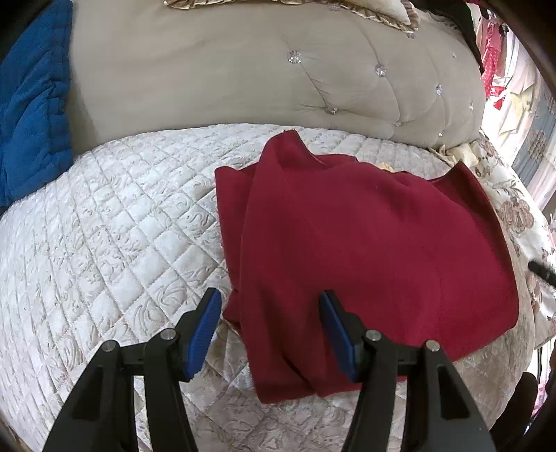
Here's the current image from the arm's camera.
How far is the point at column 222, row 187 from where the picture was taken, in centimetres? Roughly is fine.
roughly 19 centimetres
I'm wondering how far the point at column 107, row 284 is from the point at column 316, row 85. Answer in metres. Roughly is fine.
roughly 0.39 metres
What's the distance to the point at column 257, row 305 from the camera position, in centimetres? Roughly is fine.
roughly 12 centimetres
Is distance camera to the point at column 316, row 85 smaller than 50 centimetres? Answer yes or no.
yes
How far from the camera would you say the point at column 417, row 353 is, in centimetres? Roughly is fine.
roughly 6 centimetres
